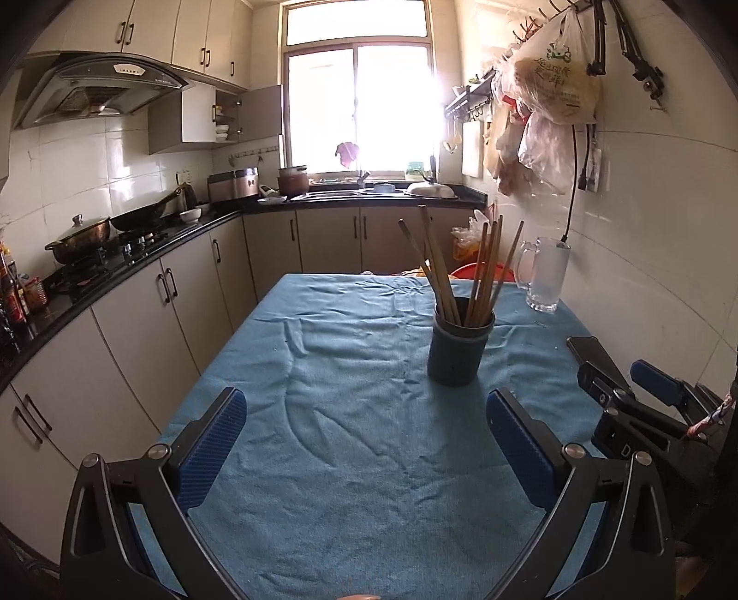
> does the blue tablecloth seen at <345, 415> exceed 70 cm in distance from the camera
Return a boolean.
False
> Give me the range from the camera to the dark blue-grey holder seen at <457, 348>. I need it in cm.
34.2 cm.
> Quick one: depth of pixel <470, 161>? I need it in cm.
154.3 cm.
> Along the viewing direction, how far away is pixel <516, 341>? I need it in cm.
46.0 cm.
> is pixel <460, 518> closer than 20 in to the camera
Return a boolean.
True
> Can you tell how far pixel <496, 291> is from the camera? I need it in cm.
35.7 cm.
